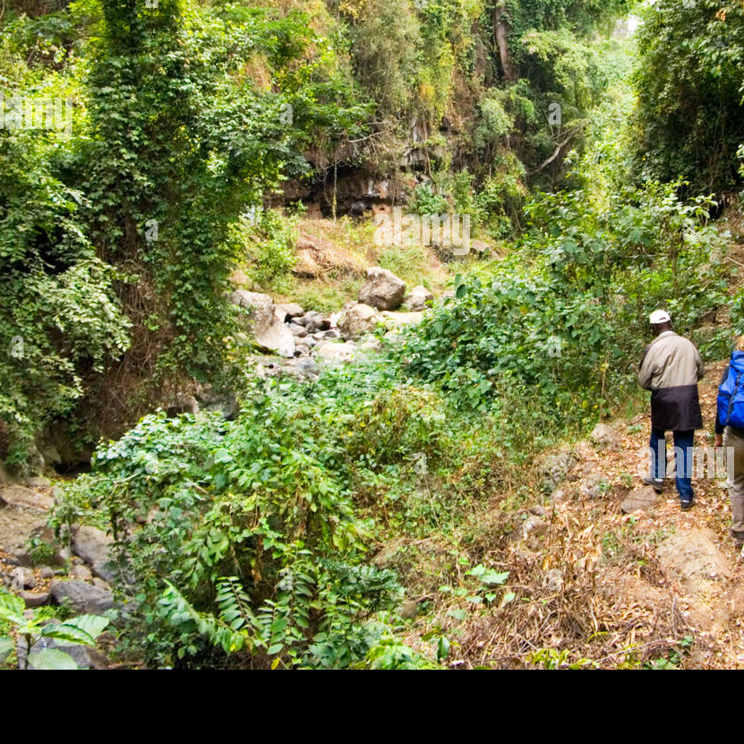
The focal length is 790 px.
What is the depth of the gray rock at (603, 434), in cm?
825.8
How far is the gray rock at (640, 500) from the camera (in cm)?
702.7
